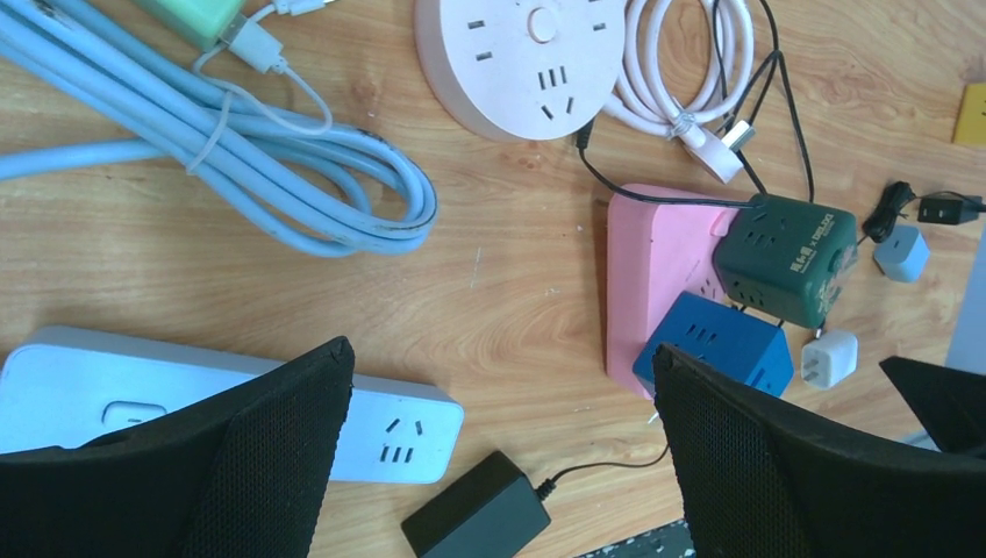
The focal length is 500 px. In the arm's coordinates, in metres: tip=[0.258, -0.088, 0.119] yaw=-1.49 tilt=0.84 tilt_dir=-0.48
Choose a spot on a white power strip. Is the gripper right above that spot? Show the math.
White power strip: at (91, 383)
Going straight down, the gripper lands at: (385, 282)
Offset right in the image ~ -0.113 m
Offset up in the image ~ -0.022 m
Image right, in the arm's axes = (cos(yaw), sin(yaw)) = (cos(-1.49), sin(-1.49)) = (0.081, -0.997)
Image up, in the arm's axes = (-sin(yaw), cos(yaw)) = (0.997, 0.081)
Move = offset right * image right + offset up * image up = -0.113 * (0.081, -0.997) + (-0.022) * (0.997, 0.081) = (-0.031, 0.111) m
Target = tip + move = (0.258, -0.088) + (-0.031, 0.111) = (0.227, 0.023) m
Length of the move = sqrt((-0.031)**2 + 0.111**2) = 0.115 m
Lined up (within 0.02 m)? 0.115 >= 0.02, so no
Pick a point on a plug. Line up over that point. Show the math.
Plug: at (830, 355)
Going straight down, the gripper lands at: (385, 282)
Offset right in the image ~ 0.391 m
Offset up in the image ~ -0.094 m
Image right, in the arm's axes = (cos(yaw), sin(yaw)) = (cos(-1.49), sin(-1.49)) = (0.081, -0.997)
Image up, in the arm's axes = (-sin(yaw), cos(yaw)) = (0.997, 0.081)
Move = offset right * image right + offset up * image up = 0.391 * (0.081, -0.997) + (-0.094) * (0.997, 0.081) = (-0.062, -0.397) m
Target = tip + move = (0.258, -0.088) + (-0.062, -0.397) = (0.196, -0.485) m
Length of the move = sqrt((-0.062)**2 + (-0.397)**2) = 0.402 m
Lined up already (within 0.02 m)? 0.402 >= 0.02, so no
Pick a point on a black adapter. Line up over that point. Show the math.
Black adapter: at (484, 517)
Going straight down, the gripper lands at: (385, 282)
Offset right in the image ~ 0.043 m
Offset up in the image ~ -0.129 m
Image right, in the arm's axes = (cos(yaw), sin(yaw)) = (cos(-1.49), sin(-1.49)) = (0.081, -0.997)
Image up, in the arm's axes = (-sin(yaw), cos(yaw)) = (0.997, 0.081)
Move = offset right * image right + offset up * image up = 0.043 * (0.081, -0.997) + (-0.129) * (0.997, 0.081) = (-0.125, -0.053) m
Target = tip + move = (0.258, -0.088) + (-0.125, -0.053) = (0.133, -0.141) m
Length of the move = sqrt((-0.125)**2 + (-0.053)**2) = 0.136 m
Lined up already (within 0.02 m)? 0.136 >= 0.02, so no
